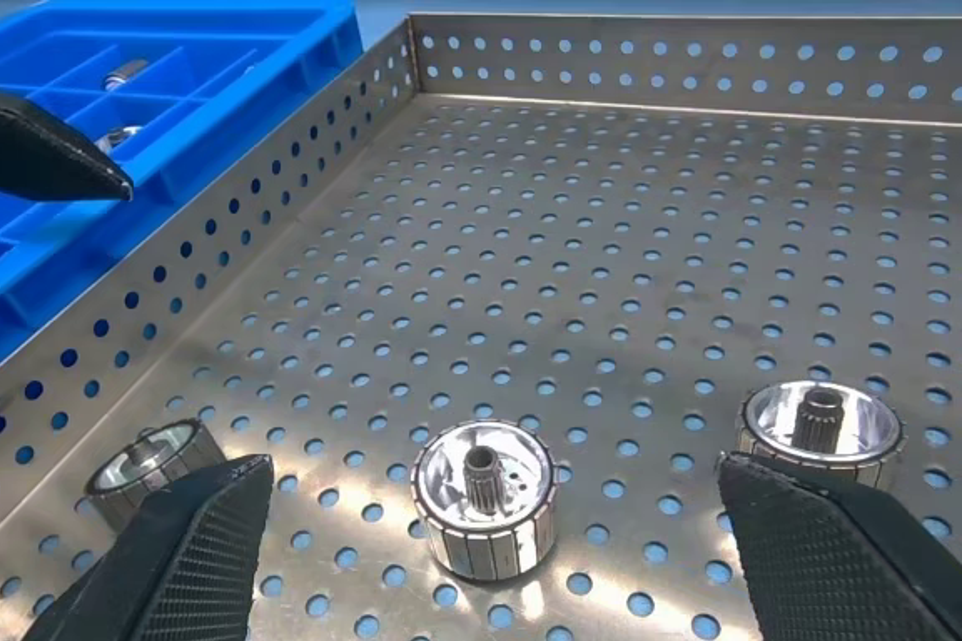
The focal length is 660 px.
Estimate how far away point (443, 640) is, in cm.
17.8
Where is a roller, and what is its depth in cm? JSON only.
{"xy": [483, 496], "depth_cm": 17.4}
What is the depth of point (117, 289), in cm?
24.9
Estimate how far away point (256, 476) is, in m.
0.094
